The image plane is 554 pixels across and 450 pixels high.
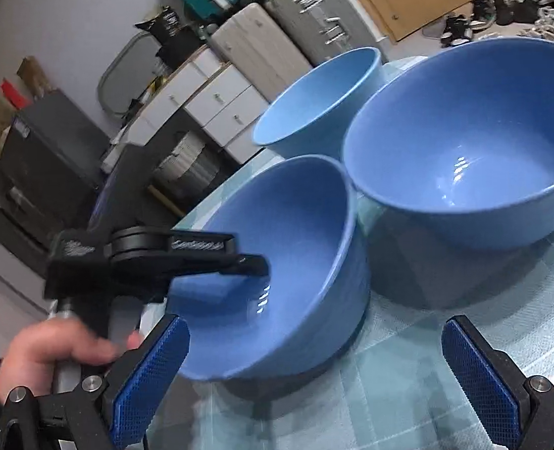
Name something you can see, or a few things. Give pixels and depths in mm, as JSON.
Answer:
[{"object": "paler bowl", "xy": [320, 99], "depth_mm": 366}, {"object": "larger bowl", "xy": [476, 149], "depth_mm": 191}]

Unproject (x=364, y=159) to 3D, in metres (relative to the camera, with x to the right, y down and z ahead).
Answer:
(0.052, -0.039, 0.177)

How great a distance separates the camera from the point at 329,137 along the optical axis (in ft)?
0.86

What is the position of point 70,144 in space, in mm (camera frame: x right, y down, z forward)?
(-1365, -519, 1647)

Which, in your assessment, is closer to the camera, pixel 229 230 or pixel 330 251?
pixel 330 251

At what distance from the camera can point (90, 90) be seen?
1.80 meters

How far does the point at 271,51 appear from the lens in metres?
1.37

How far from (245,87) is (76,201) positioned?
132.5 cm

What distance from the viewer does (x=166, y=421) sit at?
27.1 centimetres

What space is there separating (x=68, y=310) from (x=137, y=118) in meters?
1.67

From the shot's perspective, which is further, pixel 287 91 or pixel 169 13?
pixel 169 13

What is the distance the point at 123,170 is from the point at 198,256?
0.08 metres

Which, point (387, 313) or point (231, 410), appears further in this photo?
point (231, 410)

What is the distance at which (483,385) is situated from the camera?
67 millimetres

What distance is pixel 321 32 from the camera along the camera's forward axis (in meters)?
1.30

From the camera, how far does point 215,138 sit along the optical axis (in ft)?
5.41

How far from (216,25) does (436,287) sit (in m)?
1.62

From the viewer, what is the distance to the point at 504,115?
171 mm
